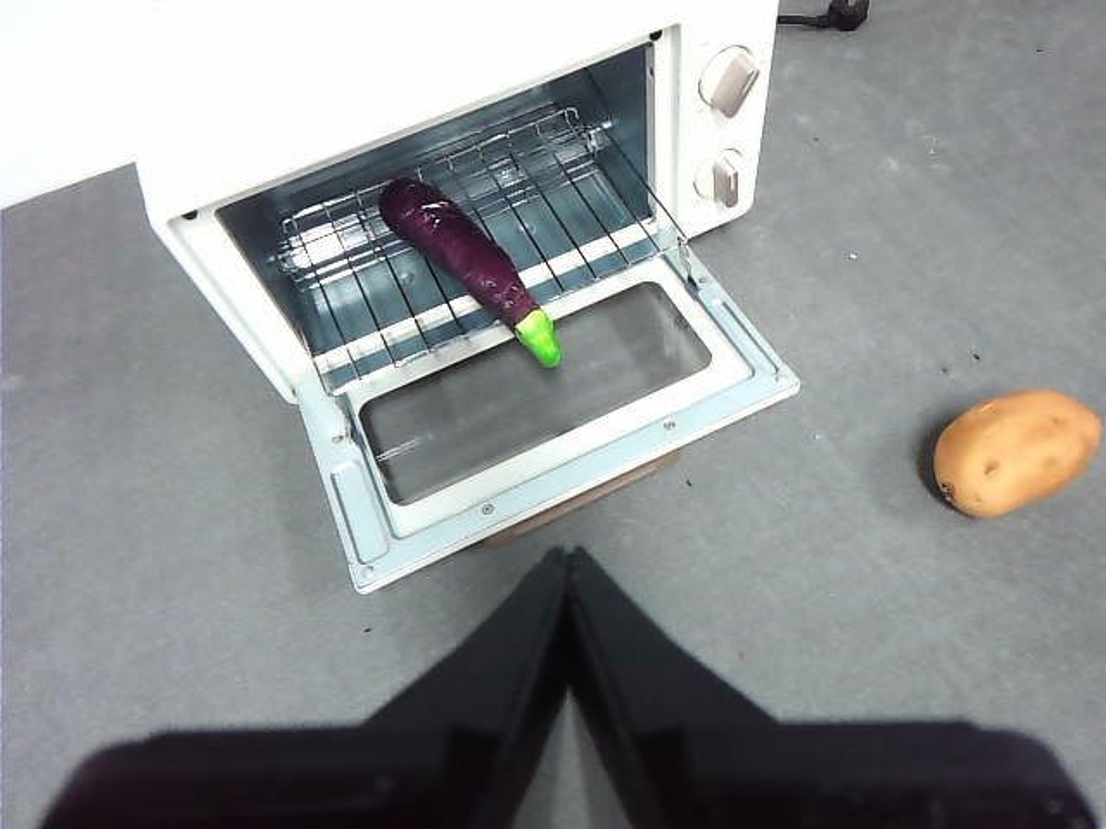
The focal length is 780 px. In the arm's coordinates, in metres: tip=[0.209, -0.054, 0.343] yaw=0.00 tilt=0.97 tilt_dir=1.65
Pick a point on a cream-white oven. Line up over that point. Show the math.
Cream-white oven: pixel (415, 85)
Going straight down, the gripper lands: below the image
Error right in the image: about -0.096 m
Error up in the image: about 0.336 m
Image right, in the arm's axes = (cos(yaw), sin(yaw)) = (cos(0.00), sin(0.00)) = (1.000, 0.000)
Image up, in the arm's axes = (-sin(yaw), cos(yaw)) = (0.000, 1.000)
Move = error right * image right + error up * image up = -0.096 * (1.000, 0.000) + 0.336 * (0.000, 1.000) = (-0.096, 0.336) m
New position = tip + move = (0.209, -0.054) + (-0.096, 0.336) = (0.113, 0.282) m
Length of the move = sqrt((-0.096)^2 + 0.336^2) = 0.349 m
Lined up already (within 0.02 m)? 0.349 >= 0.02, so no
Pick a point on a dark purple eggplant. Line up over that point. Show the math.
Dark purple eggplant: pixel (462, 258)
Going straight down, the gripper lands: below the image
Error right in the image: about -0.090 m
Error up in the image: about 0.301 m
Image right, in the arm's axes = (cos(yaw), sin(yaw)) = (cos(0.00), sin(0.00)) = (1.000, 0.000)
Image up, in the arm's axes = (-sin(yaw), cos(yaw)) = (0.000, 1.000)
Move = error right * image right + error up * image up = -0.090 * (1.000, 0.000) + 0.301 * (0.000, 1.000) = (-0.090, 0.301) m
New position = tip + move = (0.209, -0.054) + (-0.090, 0.301) = (0.119, 0.247) m
Length of the move = sqrt((-0.090)^2 + 0.301^2) = 0.314 m
Lined up already (within 0.02 m)? 0.314 >= 0.02, so no
